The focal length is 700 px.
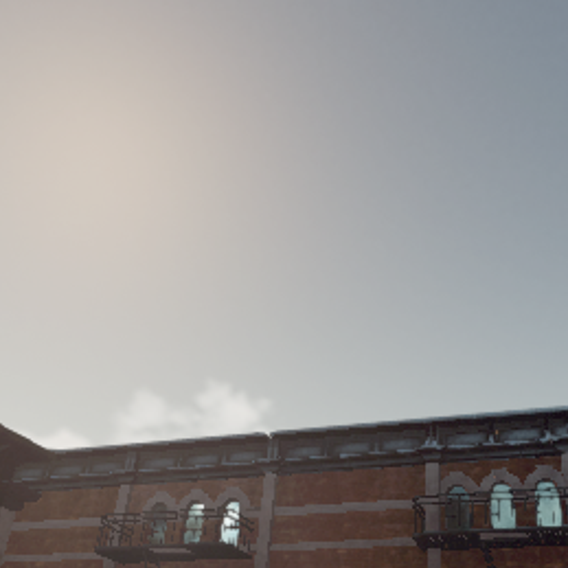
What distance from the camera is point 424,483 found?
15.4 meters

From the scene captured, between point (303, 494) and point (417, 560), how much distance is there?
3.22 m

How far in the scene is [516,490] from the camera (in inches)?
517

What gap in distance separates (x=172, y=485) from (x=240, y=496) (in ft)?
6.52

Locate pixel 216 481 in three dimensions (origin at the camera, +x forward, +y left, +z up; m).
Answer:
(17.54, 1.58, -5.04)

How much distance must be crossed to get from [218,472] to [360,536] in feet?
13.7

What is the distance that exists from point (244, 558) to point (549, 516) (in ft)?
23.0

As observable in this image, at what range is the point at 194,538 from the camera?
17.1m

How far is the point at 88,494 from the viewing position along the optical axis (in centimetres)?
1881

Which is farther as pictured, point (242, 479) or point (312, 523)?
point (242, 479)

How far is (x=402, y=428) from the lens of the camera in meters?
16.2

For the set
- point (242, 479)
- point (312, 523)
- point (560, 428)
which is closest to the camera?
point (560, 428)

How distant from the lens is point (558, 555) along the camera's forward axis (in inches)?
526

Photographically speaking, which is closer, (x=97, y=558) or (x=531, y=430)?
(x=531, y=430)

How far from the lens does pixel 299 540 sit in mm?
15789

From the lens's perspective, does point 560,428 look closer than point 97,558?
Yes

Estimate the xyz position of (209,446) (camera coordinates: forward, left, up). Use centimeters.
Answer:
(1815, 179, -429)

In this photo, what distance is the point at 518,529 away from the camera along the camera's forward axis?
12.7 m

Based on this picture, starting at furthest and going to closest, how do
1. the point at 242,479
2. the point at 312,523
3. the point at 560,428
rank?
the point at 242,479, the point at 312,523, the point at 560,428

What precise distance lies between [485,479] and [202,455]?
7.27 metres

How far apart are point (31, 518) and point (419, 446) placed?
1050 cm

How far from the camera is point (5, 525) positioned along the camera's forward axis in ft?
35.7

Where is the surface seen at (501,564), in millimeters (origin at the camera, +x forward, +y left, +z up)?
(13730, -4569, -5938)
